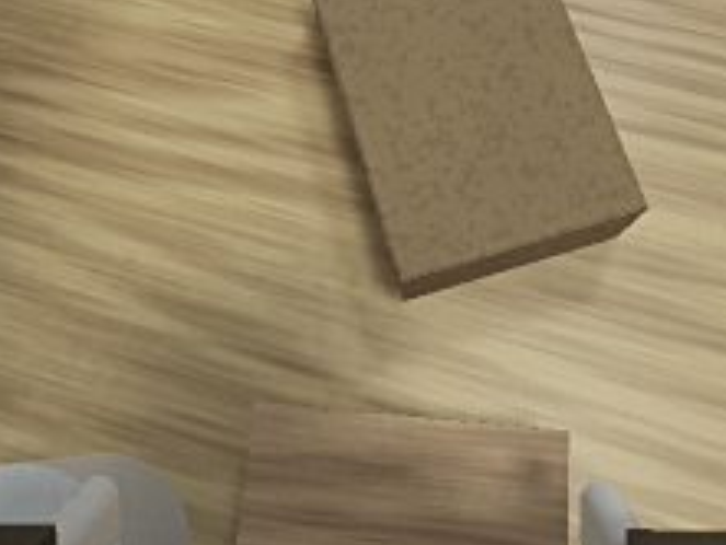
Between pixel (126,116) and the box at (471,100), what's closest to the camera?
It's the box at (471,100).
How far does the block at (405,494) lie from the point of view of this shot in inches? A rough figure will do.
It's 6 inches away.
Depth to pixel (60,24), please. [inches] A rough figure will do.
Looks like 8 inches.
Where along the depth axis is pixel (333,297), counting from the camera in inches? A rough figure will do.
It's roughly 7 inches from the lens.
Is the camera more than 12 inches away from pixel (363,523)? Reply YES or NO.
NO
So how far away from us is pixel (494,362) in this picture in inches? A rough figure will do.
Somewhere near 7 inches.
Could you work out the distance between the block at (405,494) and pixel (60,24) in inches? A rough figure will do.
Just about 6 inches.
